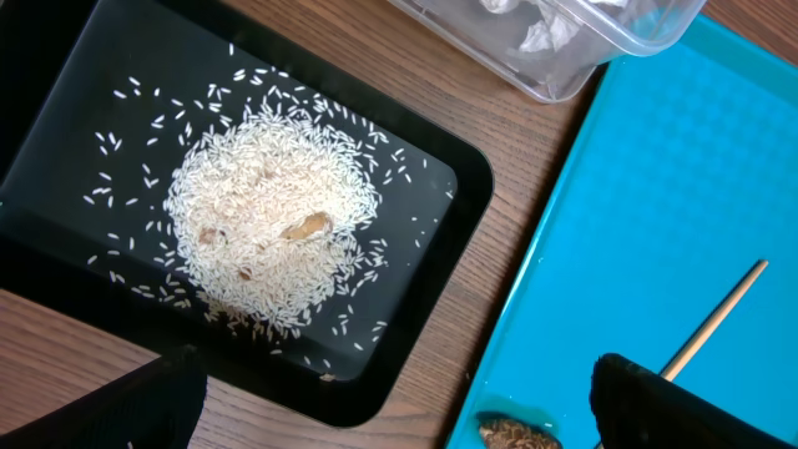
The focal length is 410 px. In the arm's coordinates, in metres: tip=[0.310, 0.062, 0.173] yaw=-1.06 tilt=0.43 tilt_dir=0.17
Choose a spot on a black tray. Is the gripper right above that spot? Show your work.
Black tray: at (412, 175)
Where the gripper would land: (357, 262)
Gap right in the picture ~ 0.035 m
Gap up in the picture ~ 0.058 m
Picture right, in the arm's axes = (cos(yaw), sin(yaw)) = (cos(-1.06), sin(-1.06)) = (0.489, -0.872)
Picture up, in the arm's axes = (-sin(yaw), cos(yaw)) = (0.872, 0.489)
Move = gap right * picture right + gap up * picture up = 0.035 * (0.489, -0.872) + 0.058 * (0.872, 0.489) = (0.068, -0.002) m
Goal = tip + move = (0.310, 0.062) + (0.068, -0.002) = (0.378, 0.060) m
Length of the move = sqrt(0.068**2 + (-0.002)**2) = 0.068 m
Lined up (within 0.02 m)? 0.068 >= 0.02, so no
